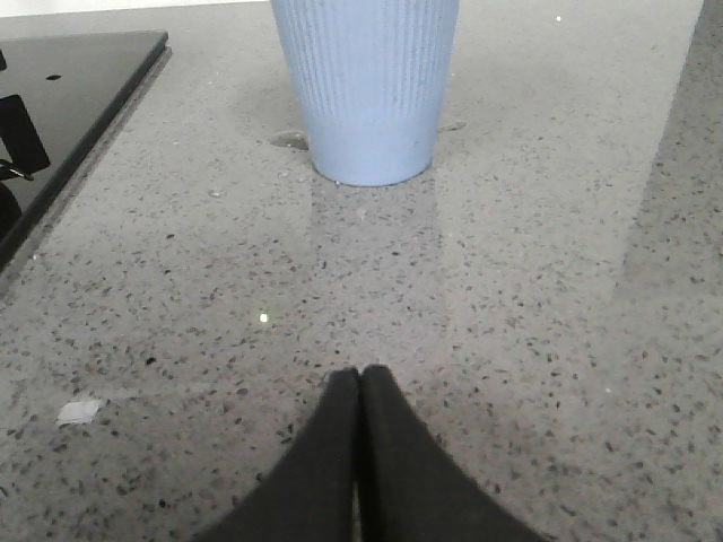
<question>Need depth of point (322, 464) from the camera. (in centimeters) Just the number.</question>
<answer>7.5</answer>
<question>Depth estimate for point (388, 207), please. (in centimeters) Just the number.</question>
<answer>22.7</answer>
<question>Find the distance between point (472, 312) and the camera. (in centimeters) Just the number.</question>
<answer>17.6</answer>
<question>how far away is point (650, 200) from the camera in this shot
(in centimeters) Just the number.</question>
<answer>22.3</answer>
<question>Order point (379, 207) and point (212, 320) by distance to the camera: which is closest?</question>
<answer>point (212, 320)</answer>
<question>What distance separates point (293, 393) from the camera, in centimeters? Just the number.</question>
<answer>15.4</answer>
